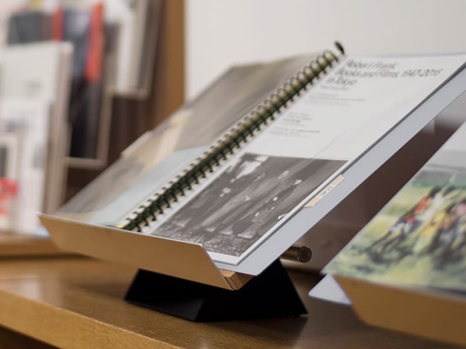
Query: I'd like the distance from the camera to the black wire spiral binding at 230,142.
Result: 1.432m
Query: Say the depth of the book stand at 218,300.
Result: 1.355m
